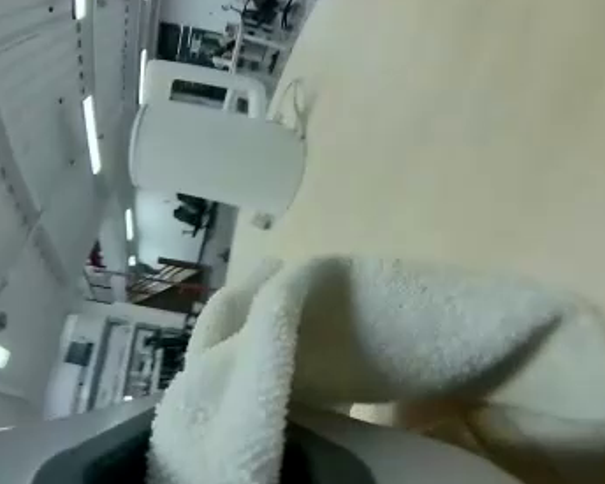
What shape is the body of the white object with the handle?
Roughly cylindrical
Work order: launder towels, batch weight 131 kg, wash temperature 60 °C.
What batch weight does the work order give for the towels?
131 kg
Say the depth of pixel (347, 203).
Pixel (347, 203) is at a depth of 26.3cm.
What is the true 3D distance from the kettle at pixel (215, 152) to pixel (127, 446)?
Between the kettle at pixel (215, 152) and pixel (127, 446), the distance is 34.4cm.
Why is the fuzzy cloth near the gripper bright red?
The fuzzy cloth isn't red; it is white or cream.
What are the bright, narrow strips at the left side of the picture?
They are lights on the ceiling of the room.
Depth to pixel (268, 386), please.
Seen from the camera, pixel (268, 386) lies at a depth of 6.8cm.
Estimate depth: the kettle at pixel (215, 152).
The range from the camera to the kettle at pixel (215, 152) is 33.5cm.
